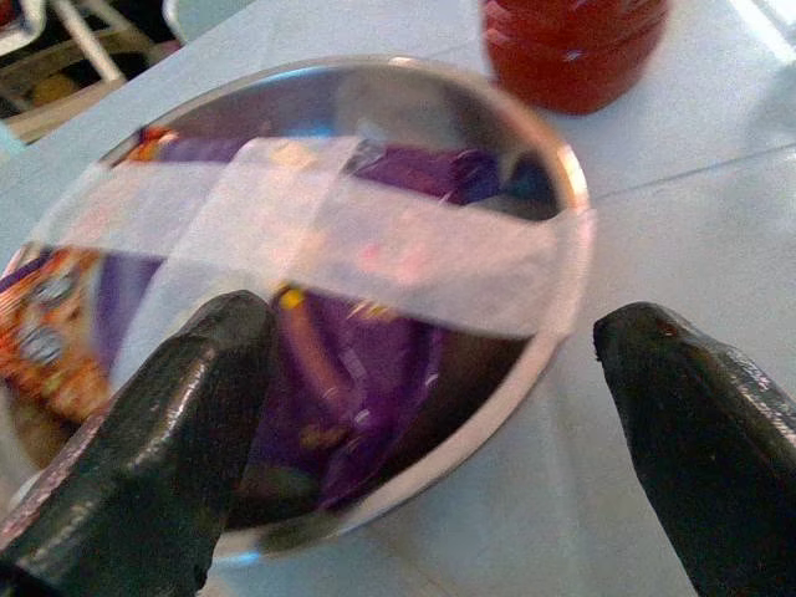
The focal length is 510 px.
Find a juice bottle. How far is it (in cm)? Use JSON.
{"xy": [567, 55], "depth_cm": 16.8}
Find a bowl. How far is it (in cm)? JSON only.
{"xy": [388, 98], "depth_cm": 17.6}
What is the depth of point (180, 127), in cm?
17.9
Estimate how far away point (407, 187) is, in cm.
13.9
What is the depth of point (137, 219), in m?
0.146
